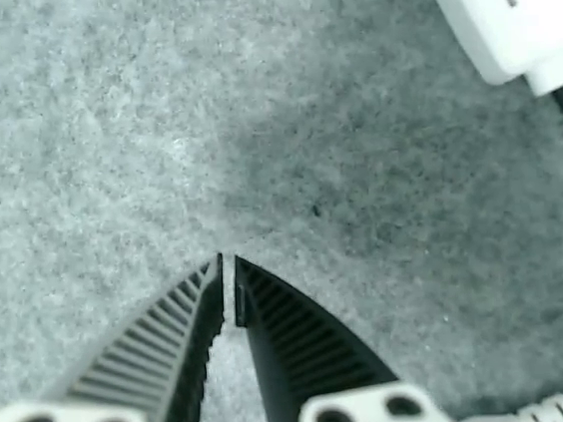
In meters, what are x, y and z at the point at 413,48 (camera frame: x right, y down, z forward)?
(0.038, -0.047, 0.131)

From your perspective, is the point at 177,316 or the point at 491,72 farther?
the point at 491,72

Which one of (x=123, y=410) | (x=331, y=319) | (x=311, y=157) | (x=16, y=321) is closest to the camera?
(x=123, y=410)

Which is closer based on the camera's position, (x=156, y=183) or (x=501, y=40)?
(x=501, y=40)

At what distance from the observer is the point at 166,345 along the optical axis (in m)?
0.089

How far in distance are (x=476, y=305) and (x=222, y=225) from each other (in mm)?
81

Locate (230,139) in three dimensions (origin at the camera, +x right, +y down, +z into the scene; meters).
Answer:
(-0.016, -0.023, 0.143)

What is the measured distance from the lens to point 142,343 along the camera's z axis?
0.090m

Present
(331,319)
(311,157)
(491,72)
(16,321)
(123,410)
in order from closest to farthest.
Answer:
1. (123,410)
2. (331,319)
3. (491,72)
4. (311,157)
5. (16,321)

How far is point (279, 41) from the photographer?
13.7 centimetres

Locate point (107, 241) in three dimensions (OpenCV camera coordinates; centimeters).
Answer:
(-6.0, 1.1, 15.4)

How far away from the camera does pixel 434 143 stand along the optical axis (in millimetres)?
133

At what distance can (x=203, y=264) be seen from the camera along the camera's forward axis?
118 millimetres

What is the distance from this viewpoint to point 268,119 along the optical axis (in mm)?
141

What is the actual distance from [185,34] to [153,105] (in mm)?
25

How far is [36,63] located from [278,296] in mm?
119

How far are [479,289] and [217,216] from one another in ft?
0.272

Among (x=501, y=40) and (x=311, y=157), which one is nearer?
(x=501, y=40)

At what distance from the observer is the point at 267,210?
0.471 feet

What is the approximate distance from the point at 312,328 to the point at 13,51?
140 mm

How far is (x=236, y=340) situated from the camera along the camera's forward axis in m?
0.149

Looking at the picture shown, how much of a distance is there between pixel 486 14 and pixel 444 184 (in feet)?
0.152

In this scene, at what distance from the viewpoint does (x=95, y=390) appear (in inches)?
3.05
